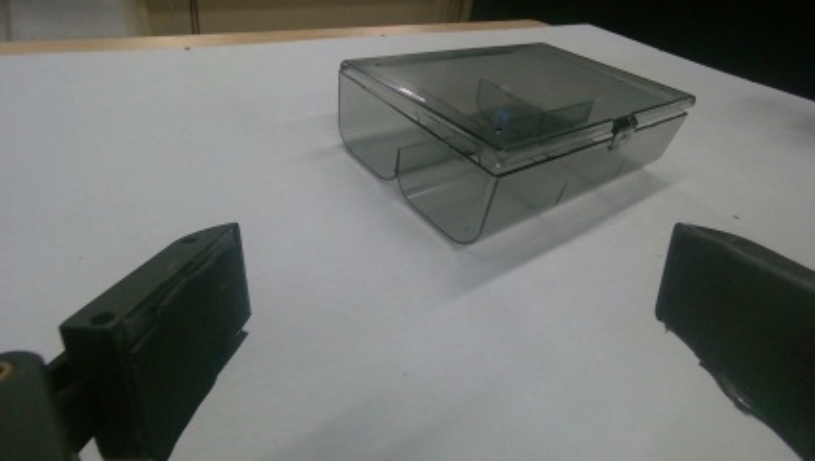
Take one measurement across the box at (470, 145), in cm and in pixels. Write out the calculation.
Physical size ≈ 20.5 cm
Edge pixels: (355, 156), (677, 127)
Apparent size = √((677 - 355)² + (156 - 127)²) = 323 px
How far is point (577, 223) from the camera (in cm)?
22.8
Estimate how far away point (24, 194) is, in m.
0.187
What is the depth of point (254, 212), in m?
0.199
